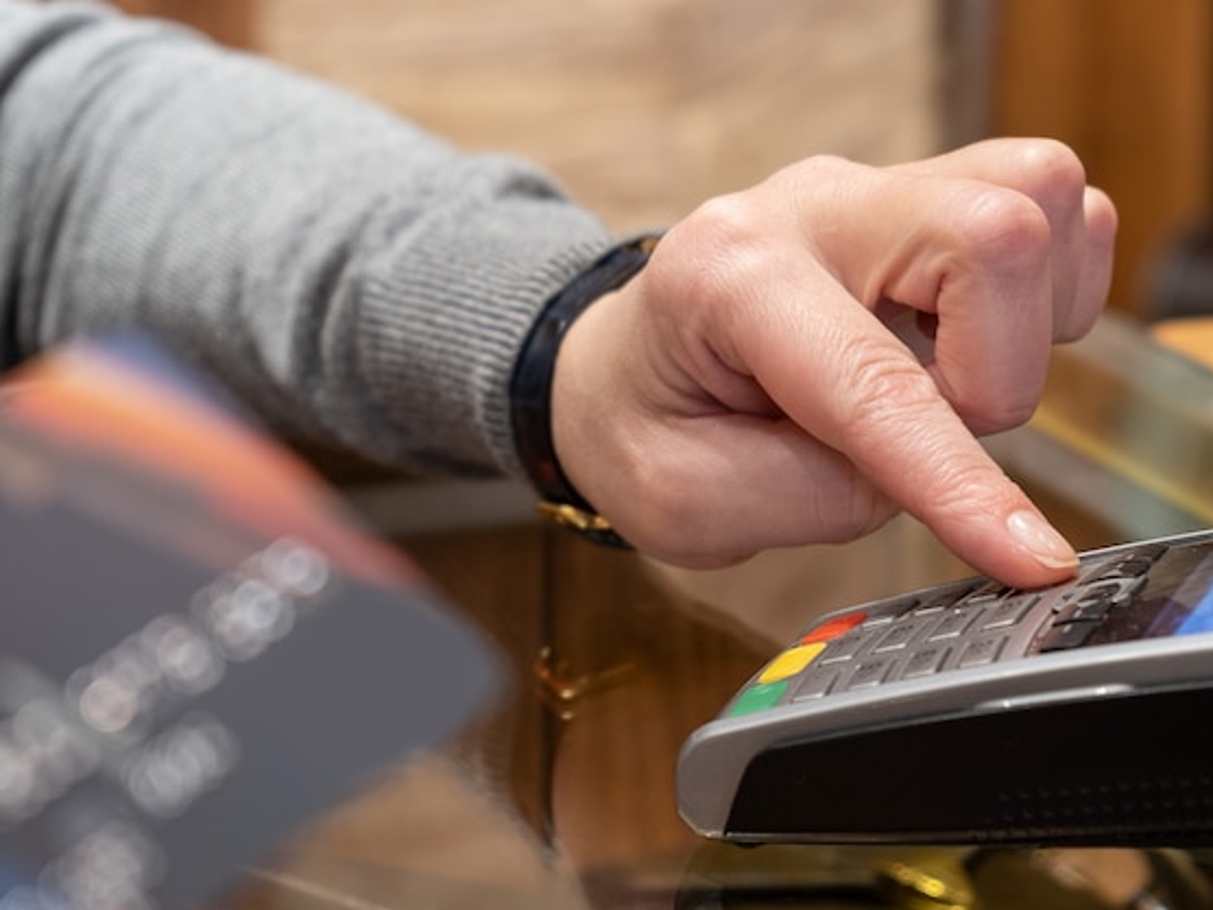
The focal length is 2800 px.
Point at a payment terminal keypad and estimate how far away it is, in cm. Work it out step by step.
Pixel: (943, 633)
Endpoints: (725, 712), (1161, 551)
Size in pixels = sqrt((1161 - 725)**2 + (712 - 551)**2) = 465 px
True size ~ 8.0 cm
Distance from the camera = focal length * true size / size in pixels = 2800 * 8.0 / 465 = 48.2 cm
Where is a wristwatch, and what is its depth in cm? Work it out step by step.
Pixel: (544, 376)
Endpoints: (544, 516), (609, 249)
Size in pixels = sqrt((609 - 544)**2 + (516 - 249)**2) = 275 px
True size ~ 5.9 cm
Distance from the camera = focal length * true size / size in pixels = 2800 * 5.9 / 275 = 60.1 cm
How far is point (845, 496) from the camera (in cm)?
53.0
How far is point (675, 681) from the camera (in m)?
0.54
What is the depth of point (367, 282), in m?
0.65
